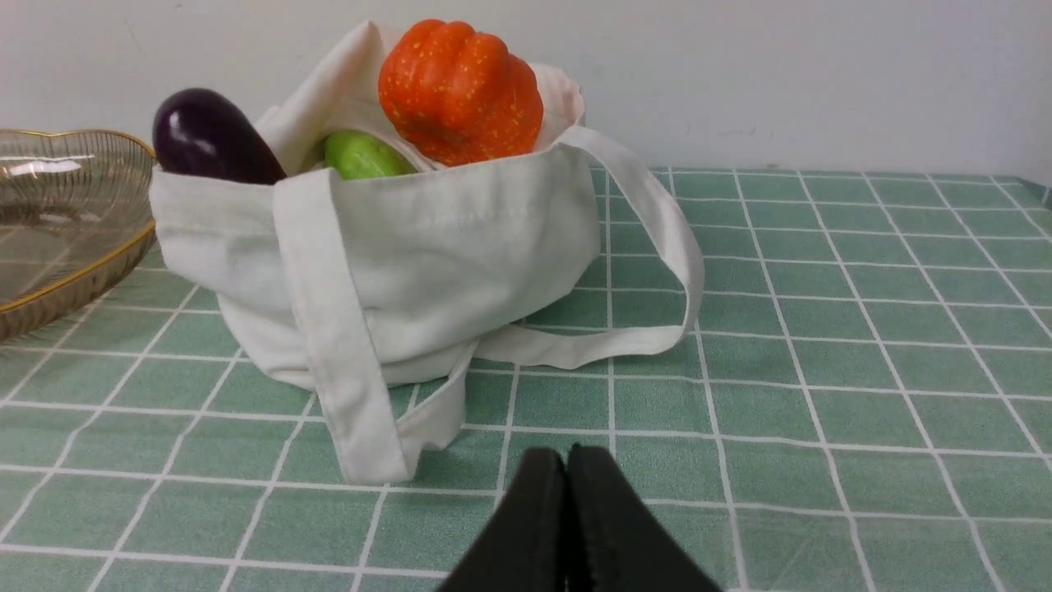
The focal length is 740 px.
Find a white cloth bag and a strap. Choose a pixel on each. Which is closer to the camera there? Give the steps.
White cloth bag: pixel (378, 276), depth ≈ 30.6 cm
Strap: pixel (523, 346), depth ≈ 38.5 cm
Depths: 30.6 < 38.5
Answer: white cloth bag
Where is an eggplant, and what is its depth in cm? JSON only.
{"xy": [209, 145], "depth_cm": 31.3}
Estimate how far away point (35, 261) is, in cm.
44.3
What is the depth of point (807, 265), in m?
0.467
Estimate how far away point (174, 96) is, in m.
0.316
